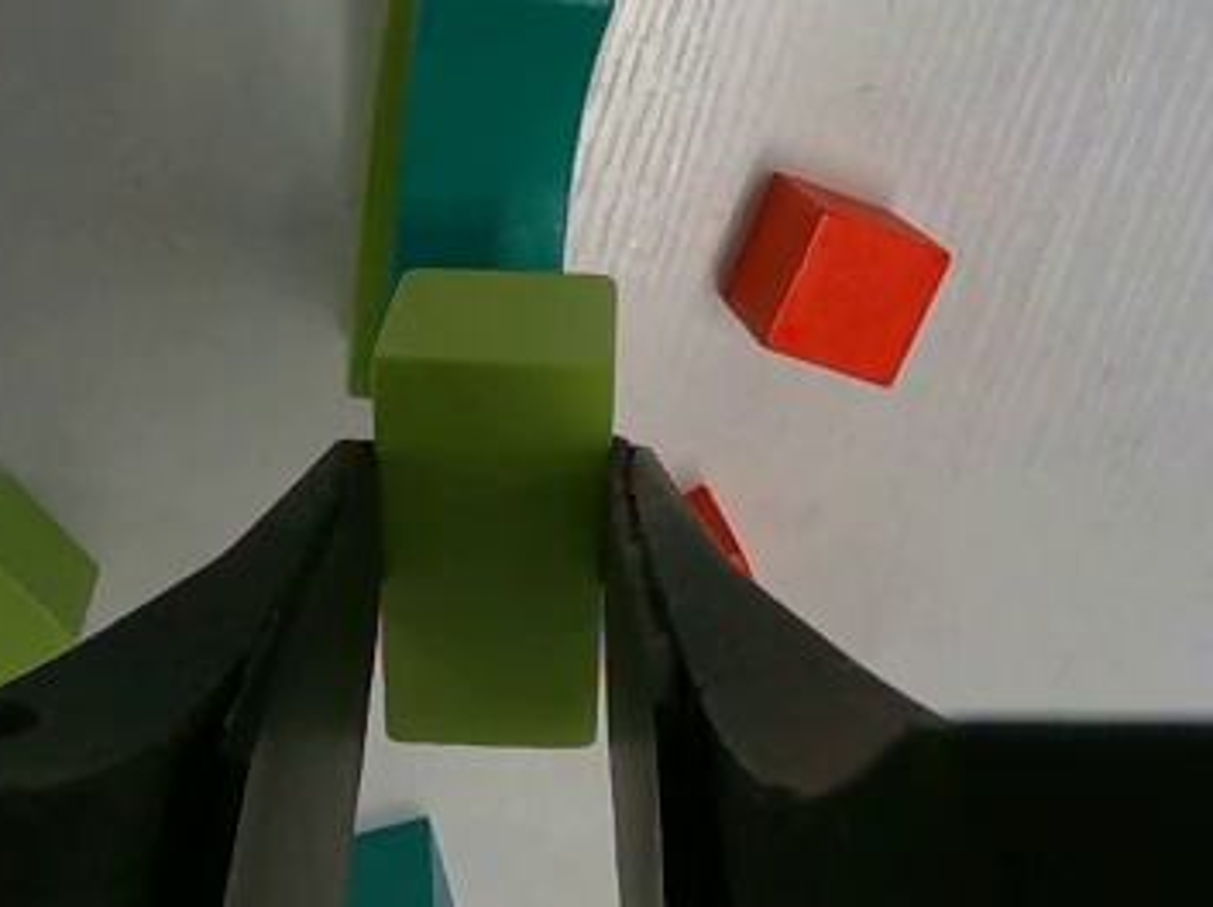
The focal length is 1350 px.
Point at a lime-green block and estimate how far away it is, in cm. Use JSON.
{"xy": [496, 362], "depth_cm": 13.7}
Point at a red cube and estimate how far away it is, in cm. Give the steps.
Position in the image: (833, 283)
Endpoints: (748, 244), (921, 321)
Size in pixels = √((921 − 748)² + (321 − 244)²) = 189 px
Real size ≈ 3.2 cm
Depth = focal length × real size ÷ size in pixels = 1350 × 3.2 ÷ 189 = 22.9 cm
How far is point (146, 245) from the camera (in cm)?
22.4
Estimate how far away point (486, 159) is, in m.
0.187
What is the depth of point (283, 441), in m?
0.239
